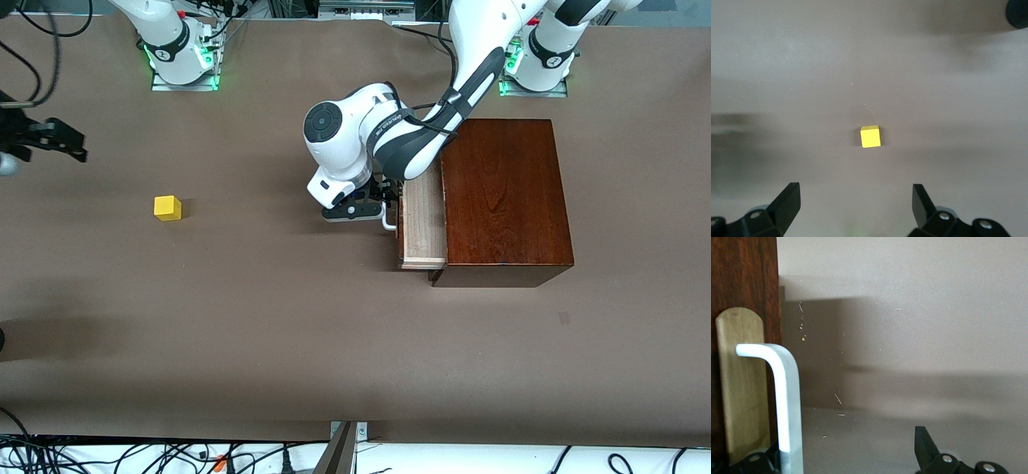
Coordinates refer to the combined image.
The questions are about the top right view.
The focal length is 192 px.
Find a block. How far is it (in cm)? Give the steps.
Pixel: (870, 136)
Opposite edges: (860, 137), (880, 135)
Size in the image = √((880 − 860)² + (137 − 135)²) = 20 px
Actual size ≈ 5.3 cm
Distance from the camera = focal length × actual size / size in the image = 192 × 5.3 / 20 = 50.9 cm
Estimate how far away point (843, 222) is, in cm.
62.6
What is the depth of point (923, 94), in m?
0.538
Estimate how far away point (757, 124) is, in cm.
56.4
